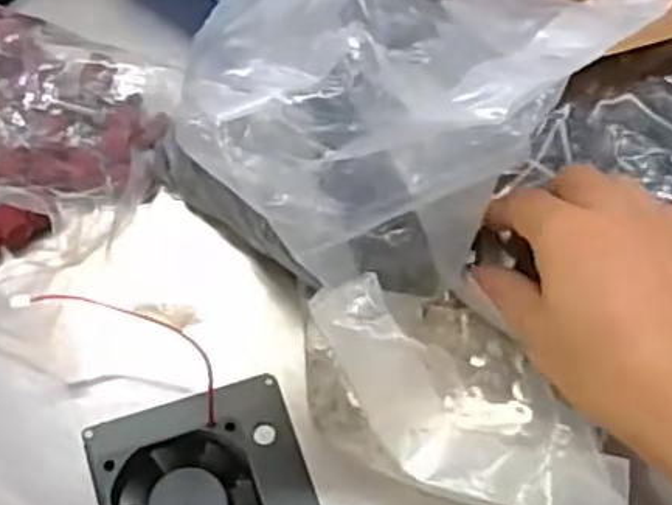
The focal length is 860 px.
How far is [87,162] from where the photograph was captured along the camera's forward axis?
1.375ft

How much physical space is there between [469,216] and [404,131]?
10.7 cm

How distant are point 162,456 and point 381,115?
171 mm

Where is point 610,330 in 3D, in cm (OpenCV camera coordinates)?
(10.1, 2.9, 32.3)

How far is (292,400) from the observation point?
39.2 cm

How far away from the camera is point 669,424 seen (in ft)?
1.032

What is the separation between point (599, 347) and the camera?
12.75 inches

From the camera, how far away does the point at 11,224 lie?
403 mm

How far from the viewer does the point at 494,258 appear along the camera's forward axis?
421 millimetres

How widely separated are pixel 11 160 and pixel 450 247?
0.214 m

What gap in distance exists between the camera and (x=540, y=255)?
34.3 cm

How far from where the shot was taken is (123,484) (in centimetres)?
34.3

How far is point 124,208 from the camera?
1.346ft

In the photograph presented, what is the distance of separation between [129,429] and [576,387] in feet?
0.625

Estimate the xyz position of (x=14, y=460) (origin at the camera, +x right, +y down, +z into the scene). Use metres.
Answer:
(-0.145, 0.093, 0.383)

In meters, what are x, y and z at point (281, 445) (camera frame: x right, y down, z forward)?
(-0.024, 0.085, 0.382)
